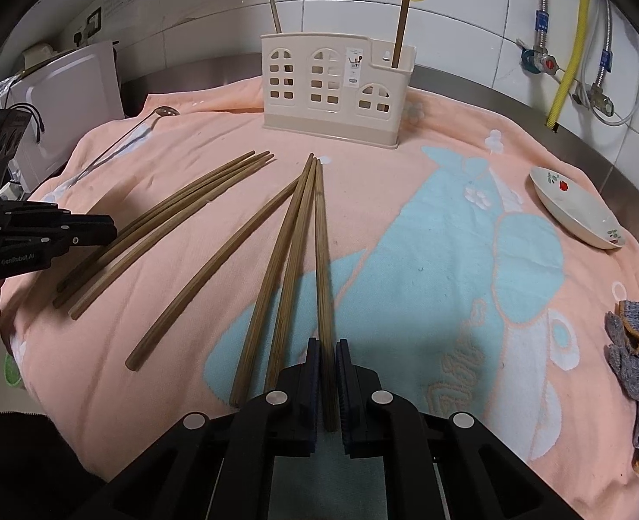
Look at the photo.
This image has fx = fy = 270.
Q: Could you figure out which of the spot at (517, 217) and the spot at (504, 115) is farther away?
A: The spot at (504, 115).
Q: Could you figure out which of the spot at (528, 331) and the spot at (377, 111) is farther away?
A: The spot at (377, 111).
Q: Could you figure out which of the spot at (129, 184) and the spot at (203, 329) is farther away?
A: The spot at (129, 184).
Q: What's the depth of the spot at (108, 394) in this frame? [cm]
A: Around 9.5 centimetres.
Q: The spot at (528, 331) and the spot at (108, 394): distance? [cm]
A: Around 25.9 centimetres.
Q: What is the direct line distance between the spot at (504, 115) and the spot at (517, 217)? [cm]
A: Around 22.5 centimetres.
